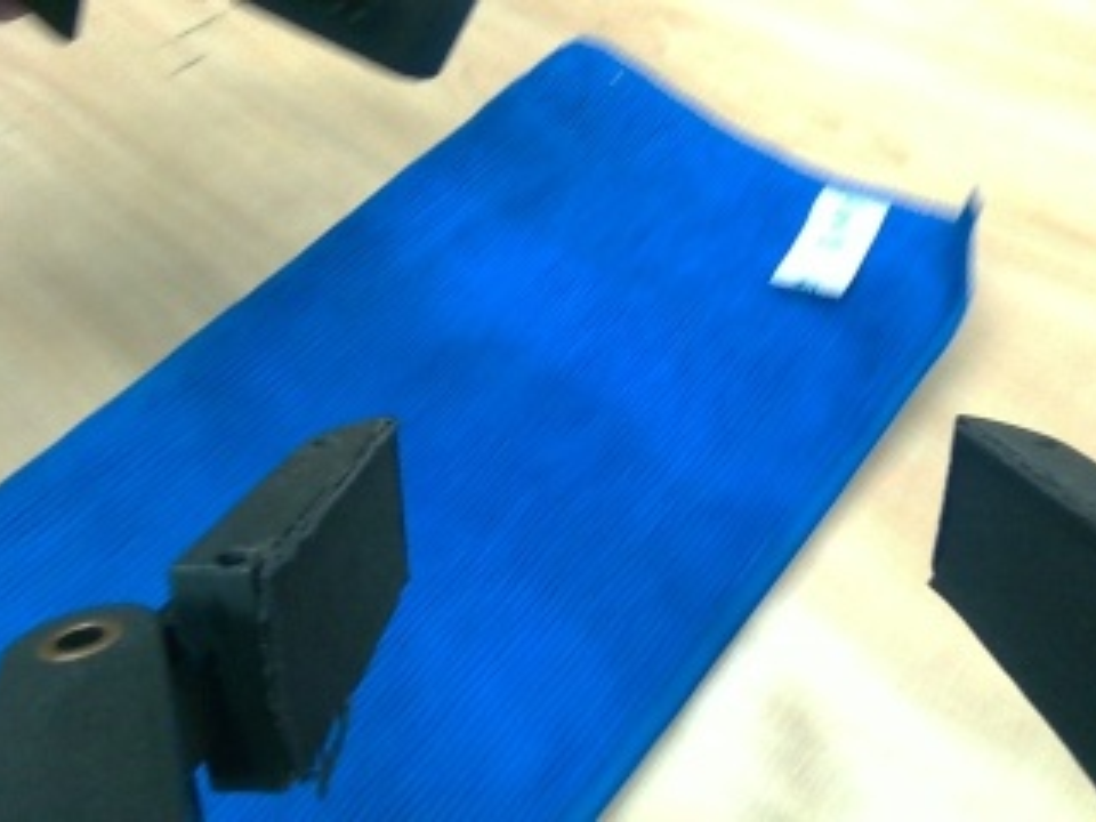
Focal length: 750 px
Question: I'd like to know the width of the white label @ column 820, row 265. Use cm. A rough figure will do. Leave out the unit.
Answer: 2

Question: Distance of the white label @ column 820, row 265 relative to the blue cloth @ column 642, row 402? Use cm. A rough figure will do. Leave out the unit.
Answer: 7

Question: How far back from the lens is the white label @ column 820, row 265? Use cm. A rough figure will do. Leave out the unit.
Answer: 21

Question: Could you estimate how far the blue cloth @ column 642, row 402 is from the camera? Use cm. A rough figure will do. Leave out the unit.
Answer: 20

